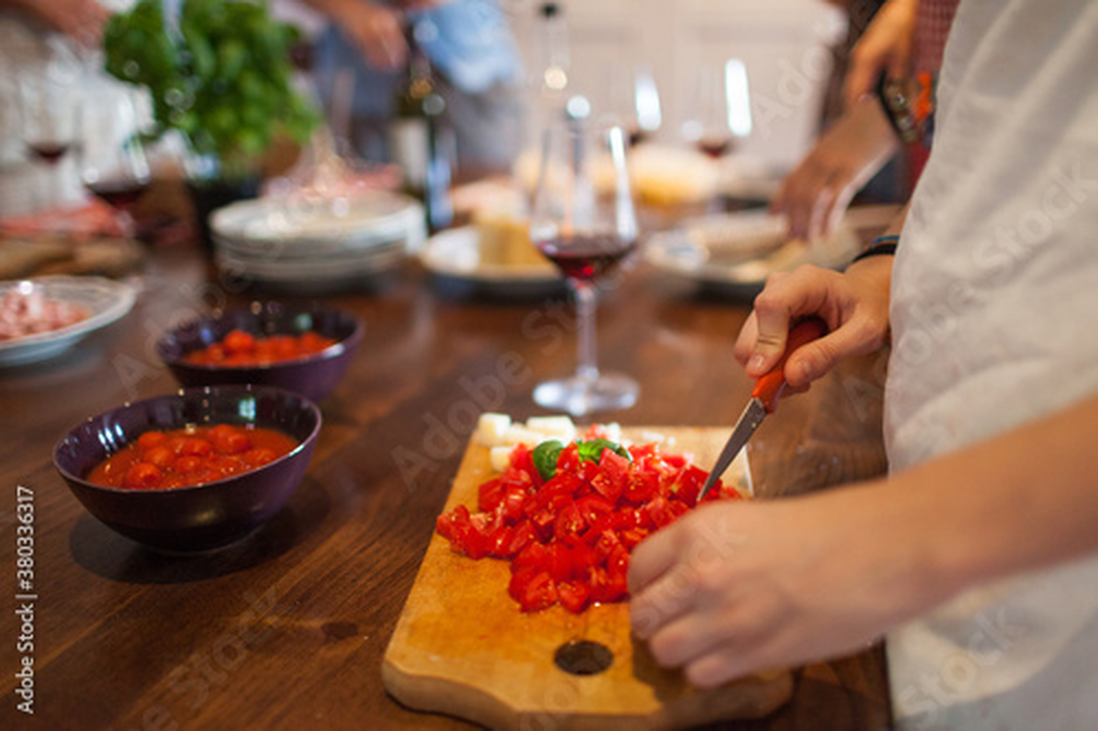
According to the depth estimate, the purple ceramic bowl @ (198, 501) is 73.6 centimetres from the camera.
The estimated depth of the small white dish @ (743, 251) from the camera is 123.4 centimetres.
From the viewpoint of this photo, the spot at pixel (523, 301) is 123.2 centimetres away.
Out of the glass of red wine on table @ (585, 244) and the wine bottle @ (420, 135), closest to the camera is the glass of red wine on table.
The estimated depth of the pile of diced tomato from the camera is 74.0 centimetres.
